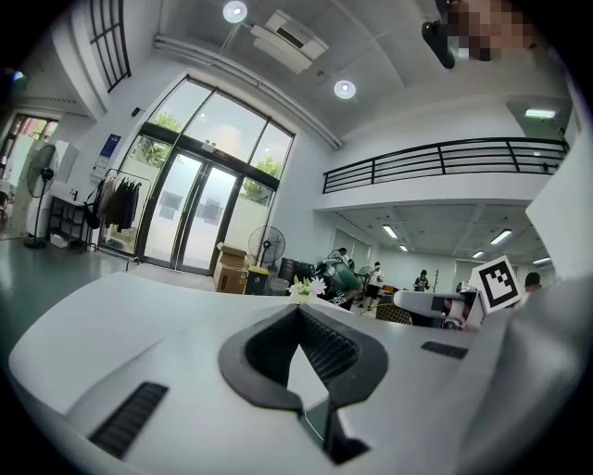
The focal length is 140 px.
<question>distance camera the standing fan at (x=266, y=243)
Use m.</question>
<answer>2.84</answer>
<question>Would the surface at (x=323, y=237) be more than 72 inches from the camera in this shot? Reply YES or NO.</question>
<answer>YES.</answer>
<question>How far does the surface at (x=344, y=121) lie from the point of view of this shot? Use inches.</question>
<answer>145</answer>
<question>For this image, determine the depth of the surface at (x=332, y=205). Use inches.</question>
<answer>136</answer>
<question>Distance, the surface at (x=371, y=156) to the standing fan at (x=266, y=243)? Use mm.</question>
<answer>3356</answer>
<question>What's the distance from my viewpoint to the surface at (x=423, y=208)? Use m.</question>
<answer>2.45</answer>
